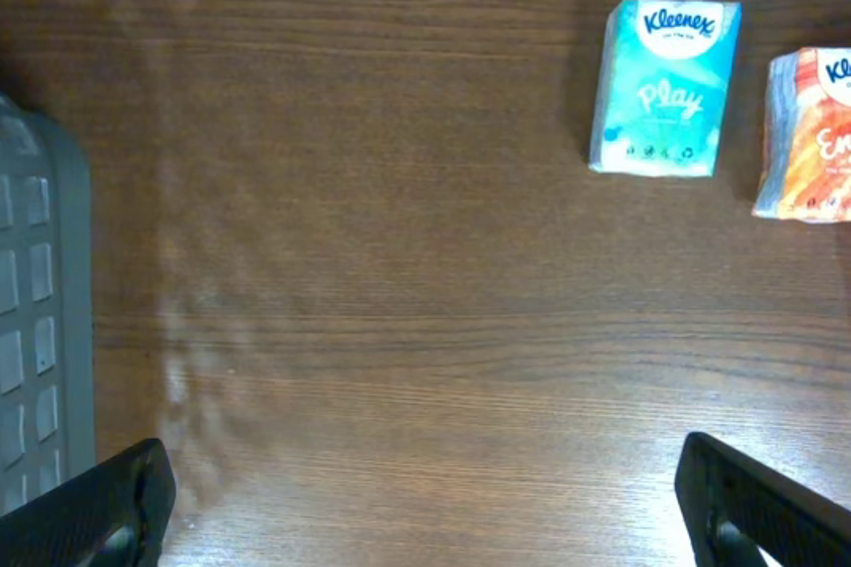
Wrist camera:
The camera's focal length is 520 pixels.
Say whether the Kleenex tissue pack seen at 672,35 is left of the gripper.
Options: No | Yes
No
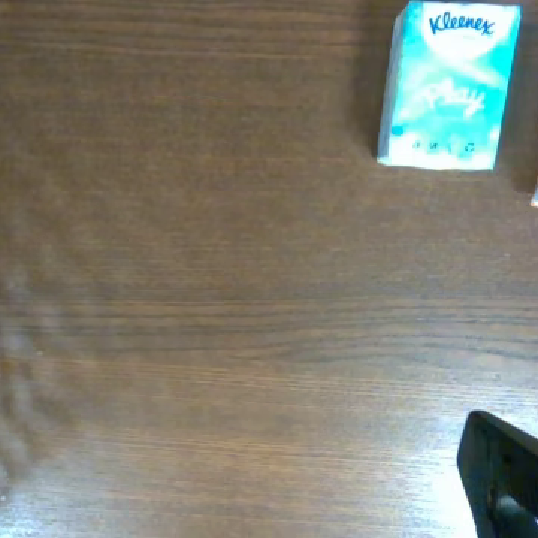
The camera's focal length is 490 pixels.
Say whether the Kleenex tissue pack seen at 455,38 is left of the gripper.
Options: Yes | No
No
